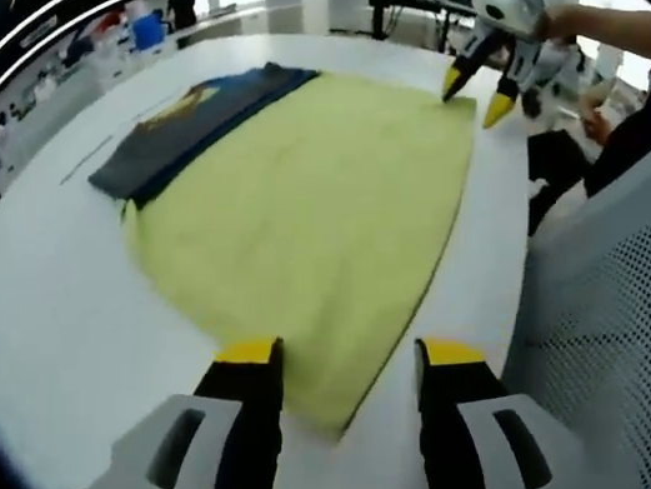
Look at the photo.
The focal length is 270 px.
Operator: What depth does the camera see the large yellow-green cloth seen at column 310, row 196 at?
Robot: 19.4 cm
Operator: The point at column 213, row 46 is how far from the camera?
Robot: 63.3 cm
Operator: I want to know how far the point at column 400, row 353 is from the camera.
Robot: 12.5 cm
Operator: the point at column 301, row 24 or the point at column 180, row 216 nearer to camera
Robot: the point at column 180, row 216
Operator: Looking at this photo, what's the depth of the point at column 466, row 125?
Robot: 25.0 cm
